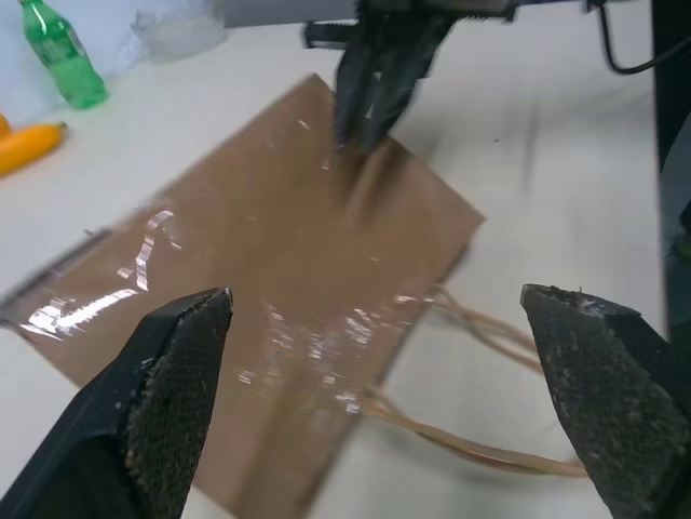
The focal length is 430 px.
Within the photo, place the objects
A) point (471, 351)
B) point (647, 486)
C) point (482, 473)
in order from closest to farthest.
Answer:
point (647, 486) < point (482, 473) < point (471, 351)

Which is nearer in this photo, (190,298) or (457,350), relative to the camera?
(190,298)

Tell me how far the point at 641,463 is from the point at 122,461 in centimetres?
7.5

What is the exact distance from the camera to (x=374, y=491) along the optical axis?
17.3 centimetres

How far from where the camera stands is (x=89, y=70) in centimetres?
62.3

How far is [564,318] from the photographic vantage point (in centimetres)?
8.4

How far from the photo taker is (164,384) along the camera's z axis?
66 millimetres

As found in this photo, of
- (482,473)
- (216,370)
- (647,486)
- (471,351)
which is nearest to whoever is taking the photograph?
(647,486)

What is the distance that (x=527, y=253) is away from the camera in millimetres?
251

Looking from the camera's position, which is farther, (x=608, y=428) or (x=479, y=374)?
(x=479, y=374)

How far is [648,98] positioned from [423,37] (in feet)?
0.876

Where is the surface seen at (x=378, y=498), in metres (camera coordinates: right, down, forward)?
(0.013, 0.096, 0.171)

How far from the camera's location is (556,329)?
87 mm

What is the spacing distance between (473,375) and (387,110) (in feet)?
0.432

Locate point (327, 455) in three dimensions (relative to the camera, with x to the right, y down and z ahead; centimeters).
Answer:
(-0.8, 8.5, 18.6)

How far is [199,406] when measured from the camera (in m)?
0.080

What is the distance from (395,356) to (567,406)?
13.6cm

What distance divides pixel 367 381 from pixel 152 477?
0.152 m

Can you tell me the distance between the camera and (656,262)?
0.767ft

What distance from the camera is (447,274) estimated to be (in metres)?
0.244

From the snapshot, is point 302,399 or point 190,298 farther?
point 302,399

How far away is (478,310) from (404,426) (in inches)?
2.98

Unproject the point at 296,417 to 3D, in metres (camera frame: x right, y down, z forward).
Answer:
(-0.023, 0.072, 0.198)
